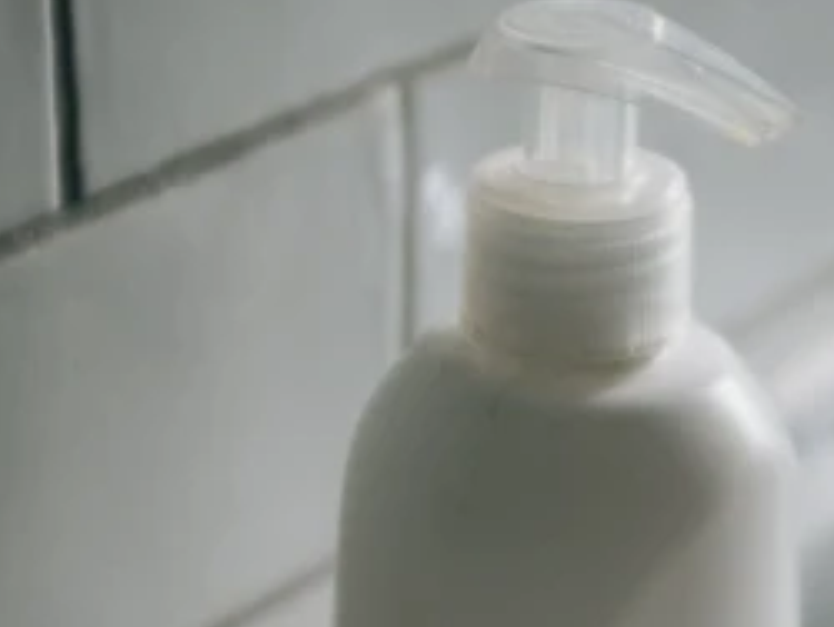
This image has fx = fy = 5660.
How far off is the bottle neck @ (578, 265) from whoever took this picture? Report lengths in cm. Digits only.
72.3
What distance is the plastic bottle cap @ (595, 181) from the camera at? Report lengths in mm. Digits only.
730
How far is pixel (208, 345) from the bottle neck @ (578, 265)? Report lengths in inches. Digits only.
4.3
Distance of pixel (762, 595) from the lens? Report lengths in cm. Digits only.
74.6
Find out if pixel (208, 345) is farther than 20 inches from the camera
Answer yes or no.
yes
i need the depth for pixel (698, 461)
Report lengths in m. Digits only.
0.730
